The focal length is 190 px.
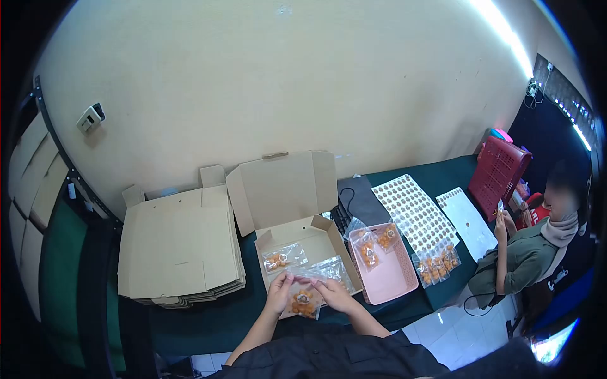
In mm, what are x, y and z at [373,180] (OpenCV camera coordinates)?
(366, -68, 1022)

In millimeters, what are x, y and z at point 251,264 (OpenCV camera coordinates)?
(-218, 282, 701)

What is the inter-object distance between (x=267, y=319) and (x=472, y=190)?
154.0 cm

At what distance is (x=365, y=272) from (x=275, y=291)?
44.4cm

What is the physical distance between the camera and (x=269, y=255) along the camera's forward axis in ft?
2.464

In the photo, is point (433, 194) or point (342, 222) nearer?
point (342, 222)

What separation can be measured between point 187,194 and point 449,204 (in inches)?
54.77

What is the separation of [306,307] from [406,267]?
495 millimetres

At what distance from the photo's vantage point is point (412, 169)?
1121mm

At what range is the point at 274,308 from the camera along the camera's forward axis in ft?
1.254

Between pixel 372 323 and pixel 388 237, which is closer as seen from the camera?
pixel 372 323

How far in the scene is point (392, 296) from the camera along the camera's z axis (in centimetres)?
62.7

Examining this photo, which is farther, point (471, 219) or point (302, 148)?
point (471, 219)

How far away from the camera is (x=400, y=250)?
2.441 ft

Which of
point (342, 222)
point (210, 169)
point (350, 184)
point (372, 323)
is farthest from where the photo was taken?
point (350, 184)

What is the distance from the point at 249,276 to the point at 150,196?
0.549 metres

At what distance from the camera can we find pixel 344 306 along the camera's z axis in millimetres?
376

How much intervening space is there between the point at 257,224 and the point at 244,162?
28.1 centimetres

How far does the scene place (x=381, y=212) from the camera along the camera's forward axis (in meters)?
0.869

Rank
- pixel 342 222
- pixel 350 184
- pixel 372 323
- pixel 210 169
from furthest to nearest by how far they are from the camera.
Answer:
pixel 350 184
pixel 342 222
pixel 210 169
pixel 372 323

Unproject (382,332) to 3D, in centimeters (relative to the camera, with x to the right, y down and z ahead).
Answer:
(17.8, 33.0, 34.3)

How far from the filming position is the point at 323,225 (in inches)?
32.17

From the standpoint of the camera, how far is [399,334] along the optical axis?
0.265 meters
